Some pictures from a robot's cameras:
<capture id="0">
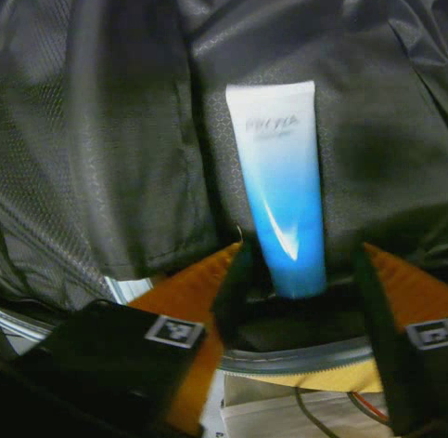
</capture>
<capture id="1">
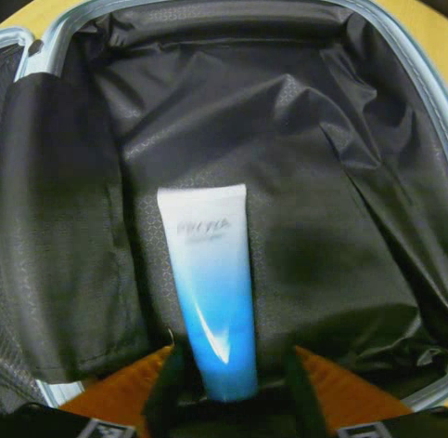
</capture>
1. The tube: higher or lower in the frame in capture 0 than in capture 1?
higher
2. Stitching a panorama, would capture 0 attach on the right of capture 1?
no
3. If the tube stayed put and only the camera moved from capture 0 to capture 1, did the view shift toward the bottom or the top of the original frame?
the top
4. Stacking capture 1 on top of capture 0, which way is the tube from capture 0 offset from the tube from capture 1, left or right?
right
